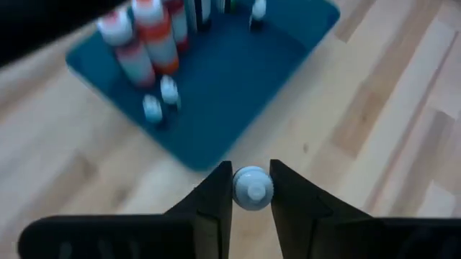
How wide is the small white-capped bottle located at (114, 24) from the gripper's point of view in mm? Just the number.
29
